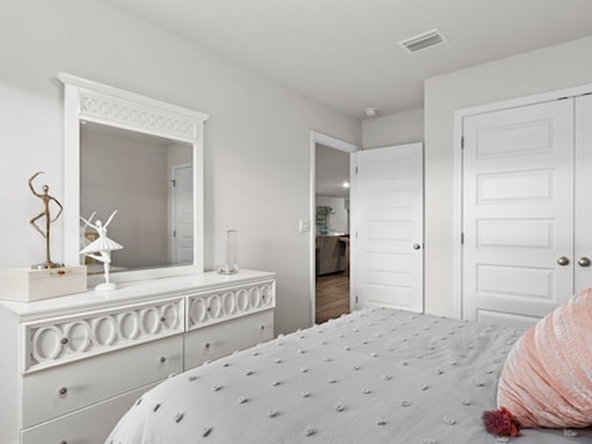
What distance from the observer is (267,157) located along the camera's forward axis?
3.27 m

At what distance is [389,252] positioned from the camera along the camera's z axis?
3.99m

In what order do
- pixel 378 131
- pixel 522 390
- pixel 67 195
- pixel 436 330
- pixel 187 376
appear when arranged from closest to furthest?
pixel 522 390 < pixel 187 376 < pixel 436 330 < pixel 67 195 < pixel 378 131

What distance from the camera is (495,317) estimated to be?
2763 mm

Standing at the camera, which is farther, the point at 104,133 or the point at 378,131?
the point at 378,131

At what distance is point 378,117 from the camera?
4.32 meters

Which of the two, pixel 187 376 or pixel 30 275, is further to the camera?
pixel 30 275

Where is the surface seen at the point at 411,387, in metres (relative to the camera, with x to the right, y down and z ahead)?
(0.34, 0.49, 1.03)

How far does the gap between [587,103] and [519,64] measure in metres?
0.59

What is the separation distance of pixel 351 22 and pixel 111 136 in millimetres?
1646

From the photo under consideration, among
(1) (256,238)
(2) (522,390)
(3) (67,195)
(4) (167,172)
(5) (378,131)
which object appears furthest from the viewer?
(5) (378,131)

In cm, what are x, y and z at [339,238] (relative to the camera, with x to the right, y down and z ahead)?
(112, 42, 886)

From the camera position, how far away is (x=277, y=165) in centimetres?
336

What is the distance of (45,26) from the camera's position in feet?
6.83

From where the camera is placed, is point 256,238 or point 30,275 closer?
point 30,275

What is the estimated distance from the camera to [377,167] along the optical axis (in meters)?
4.16

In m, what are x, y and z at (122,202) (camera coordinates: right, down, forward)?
(-1.02, -0.12, 2.33)

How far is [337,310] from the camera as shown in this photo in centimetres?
491

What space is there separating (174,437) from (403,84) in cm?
327

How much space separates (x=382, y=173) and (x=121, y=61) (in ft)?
8.98

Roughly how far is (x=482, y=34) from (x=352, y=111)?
185cm

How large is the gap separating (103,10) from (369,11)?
1.58 meters

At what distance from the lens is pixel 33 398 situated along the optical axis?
160cm
